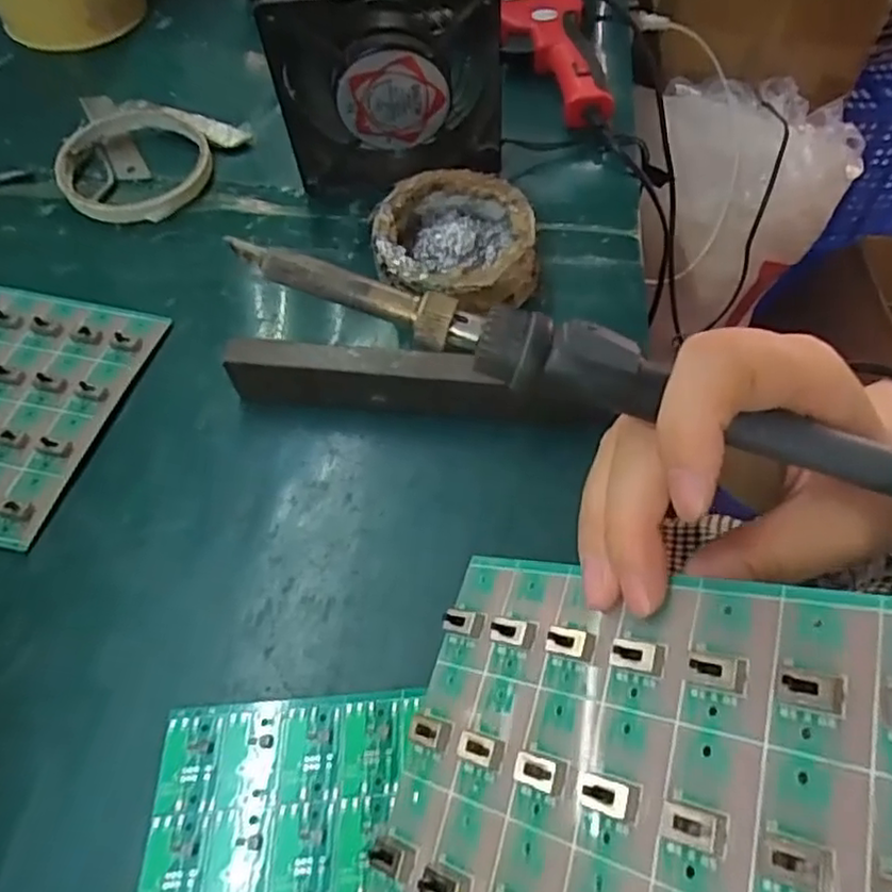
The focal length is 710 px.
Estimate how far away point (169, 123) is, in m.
0.422
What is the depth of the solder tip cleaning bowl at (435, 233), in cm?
37.7
